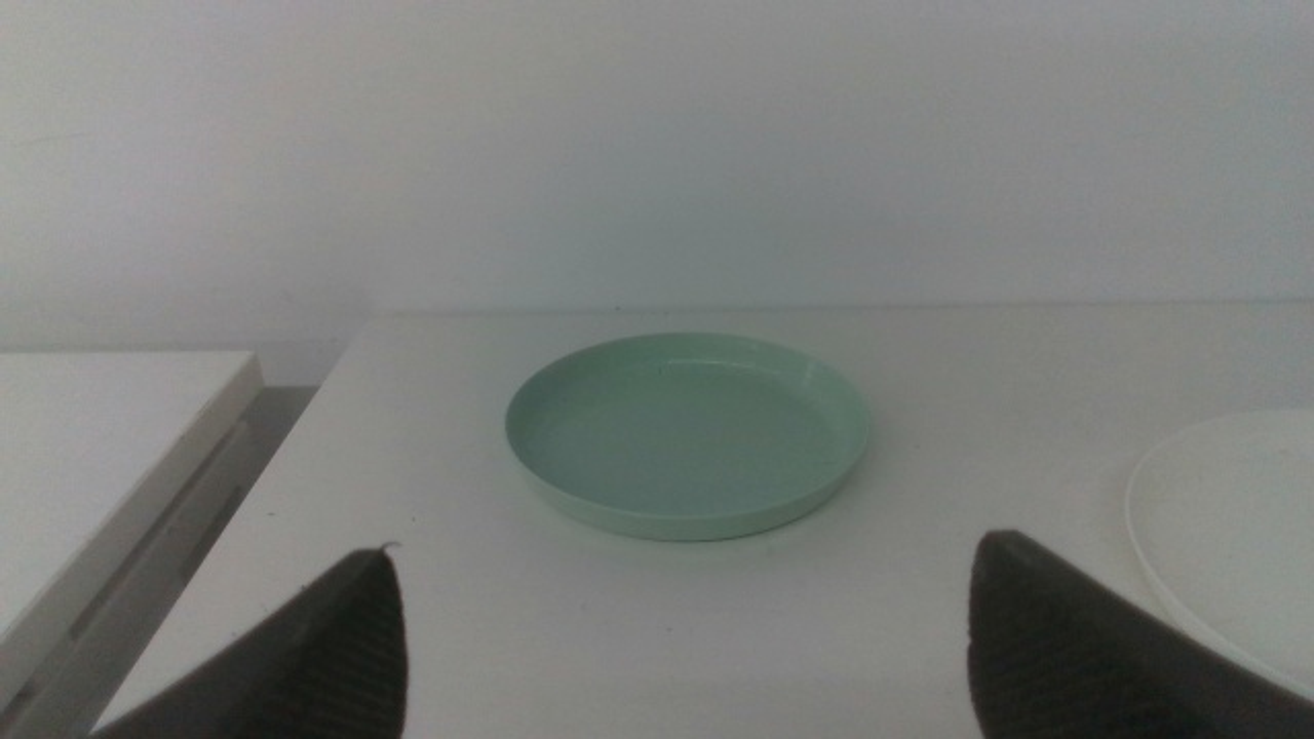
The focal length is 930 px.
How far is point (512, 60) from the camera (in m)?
0.56
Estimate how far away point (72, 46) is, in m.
0.55
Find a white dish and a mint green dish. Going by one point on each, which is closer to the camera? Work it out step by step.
White dish: at (1232, 545), depth ≈ 39.4 cm
Mint green dish: at (688, 436), depth ≈ 48.0 cm
Comparison: 39.4 < 48.0
Closer: white dish
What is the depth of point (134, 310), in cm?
63.7
